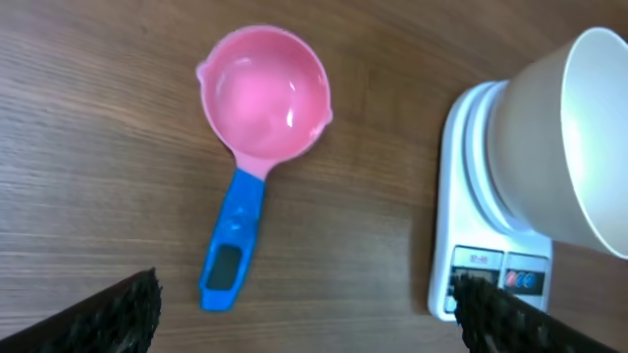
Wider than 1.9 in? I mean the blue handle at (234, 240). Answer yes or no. No.
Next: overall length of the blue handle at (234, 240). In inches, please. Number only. 3.1
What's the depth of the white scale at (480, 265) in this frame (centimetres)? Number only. 26.9
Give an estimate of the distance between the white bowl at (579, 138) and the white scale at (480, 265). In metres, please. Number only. 0.164
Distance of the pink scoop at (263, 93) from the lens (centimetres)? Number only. 20.4
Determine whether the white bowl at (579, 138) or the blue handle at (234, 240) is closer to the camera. blue handle
